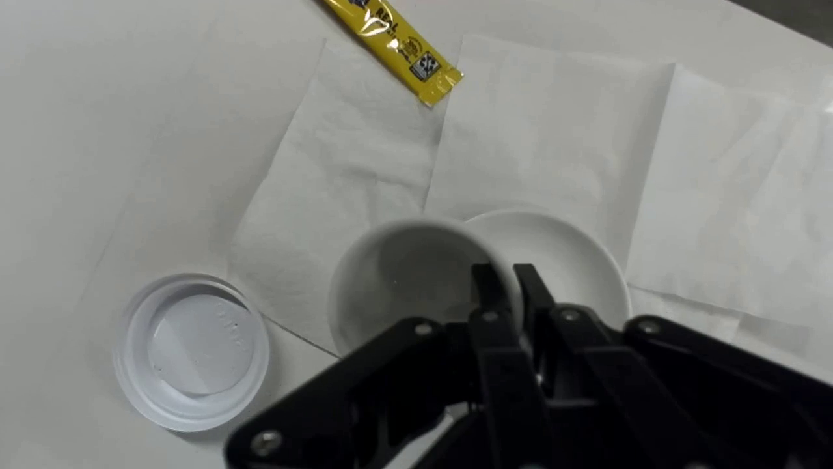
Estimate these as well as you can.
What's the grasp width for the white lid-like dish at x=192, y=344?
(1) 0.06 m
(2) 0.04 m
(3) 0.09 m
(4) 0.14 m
3

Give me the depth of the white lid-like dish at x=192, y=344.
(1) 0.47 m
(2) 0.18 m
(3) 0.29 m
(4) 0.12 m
3

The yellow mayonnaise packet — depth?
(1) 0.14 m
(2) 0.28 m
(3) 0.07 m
2

